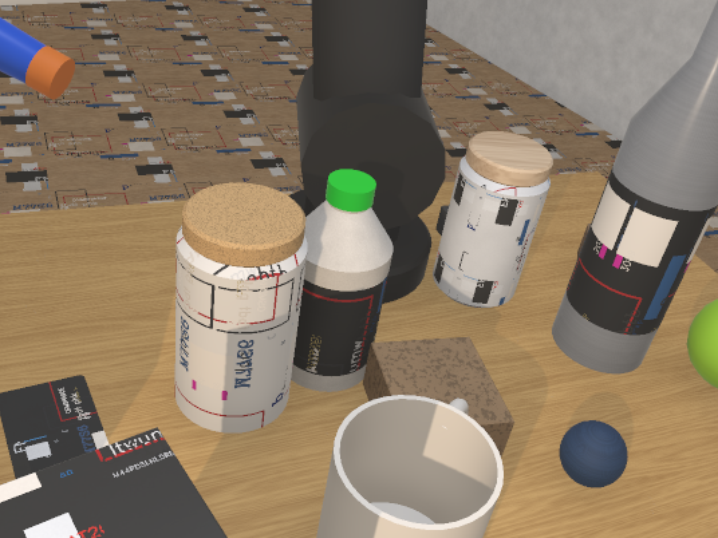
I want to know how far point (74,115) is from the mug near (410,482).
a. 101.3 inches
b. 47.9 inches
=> a.
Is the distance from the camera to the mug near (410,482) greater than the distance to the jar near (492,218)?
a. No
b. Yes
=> a.
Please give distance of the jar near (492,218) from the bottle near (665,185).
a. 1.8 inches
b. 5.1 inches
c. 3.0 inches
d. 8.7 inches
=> b.
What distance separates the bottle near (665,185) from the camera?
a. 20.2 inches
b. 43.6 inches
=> a.
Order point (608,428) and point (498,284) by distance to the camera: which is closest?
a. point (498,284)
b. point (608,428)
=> b.
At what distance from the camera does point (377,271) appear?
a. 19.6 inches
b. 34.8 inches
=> a.
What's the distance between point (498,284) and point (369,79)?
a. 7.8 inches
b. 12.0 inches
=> a.
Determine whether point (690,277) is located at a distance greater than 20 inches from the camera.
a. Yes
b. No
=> a.
